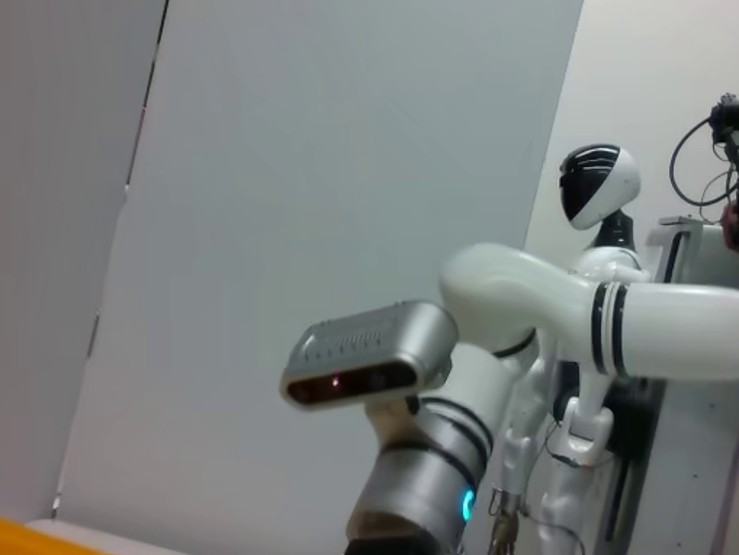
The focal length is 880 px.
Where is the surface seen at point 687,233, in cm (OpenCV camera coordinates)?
(71.8, -10.1, 200.5)

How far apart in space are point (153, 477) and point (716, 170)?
2114 millimetres

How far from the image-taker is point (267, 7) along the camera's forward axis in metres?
0.884

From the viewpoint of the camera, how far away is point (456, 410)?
0.480 m

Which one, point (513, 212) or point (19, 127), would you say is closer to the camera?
point (19, 127)

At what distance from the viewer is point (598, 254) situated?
2.027m

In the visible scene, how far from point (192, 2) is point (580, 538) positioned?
1.428 metres

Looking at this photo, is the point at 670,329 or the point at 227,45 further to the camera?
the point at 227,45

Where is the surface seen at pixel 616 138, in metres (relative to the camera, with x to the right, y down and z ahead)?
(0.714, -0.402, 2.556)

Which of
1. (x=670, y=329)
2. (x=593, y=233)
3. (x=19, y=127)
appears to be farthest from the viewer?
(x=593, y=233)

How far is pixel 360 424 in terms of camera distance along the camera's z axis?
876 mm

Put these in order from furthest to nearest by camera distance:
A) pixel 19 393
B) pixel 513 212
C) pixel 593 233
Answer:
pixel 593 233
pixel 513 212
pixel 19 393

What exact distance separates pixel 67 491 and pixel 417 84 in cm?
53.7

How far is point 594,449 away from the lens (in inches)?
73.14

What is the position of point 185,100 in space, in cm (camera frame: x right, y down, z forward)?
(-18.6, -17.9, 89.2)

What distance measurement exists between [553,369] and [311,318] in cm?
144.7

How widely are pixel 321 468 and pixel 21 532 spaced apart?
1.236 ft

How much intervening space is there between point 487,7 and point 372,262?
0.275 meters

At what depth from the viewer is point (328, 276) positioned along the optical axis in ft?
2.876

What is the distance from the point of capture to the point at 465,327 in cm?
53.8

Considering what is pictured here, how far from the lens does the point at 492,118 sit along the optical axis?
2.845ft

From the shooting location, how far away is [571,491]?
1.874 m

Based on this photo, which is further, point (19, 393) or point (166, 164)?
point (166, 164)
